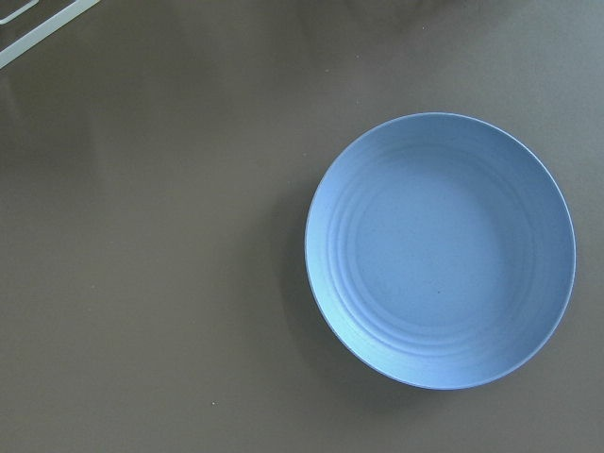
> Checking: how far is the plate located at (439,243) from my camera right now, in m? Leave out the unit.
0.382
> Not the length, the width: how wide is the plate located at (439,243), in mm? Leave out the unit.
227
